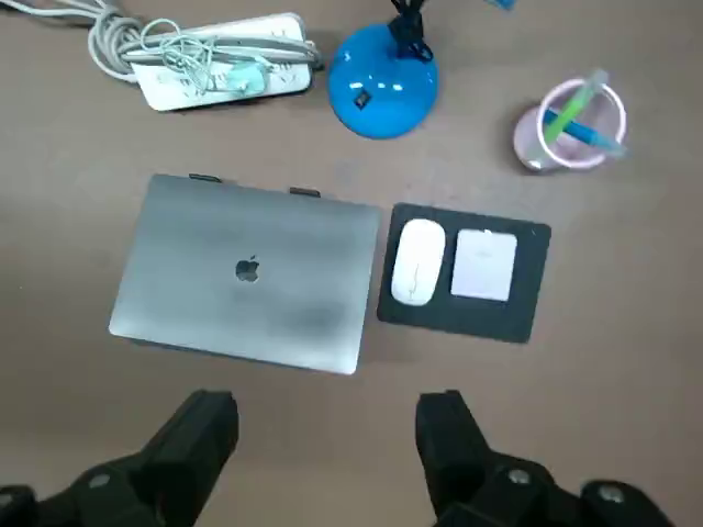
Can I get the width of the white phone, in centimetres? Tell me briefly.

The breadth of the white phone is about 8 cm.

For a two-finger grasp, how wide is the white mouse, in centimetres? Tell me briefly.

Width-wise, the white mouse comes in at 6 cm.

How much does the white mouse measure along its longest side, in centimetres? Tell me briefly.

A ruler laid along the white mouse would read about 11 cm.

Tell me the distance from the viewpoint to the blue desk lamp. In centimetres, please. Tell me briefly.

Along the camera's viewing axis, the blue desk lamp is 53 cm out.

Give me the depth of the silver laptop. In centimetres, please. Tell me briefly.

The silver laptop lies at roughly 53 cm from the camera.

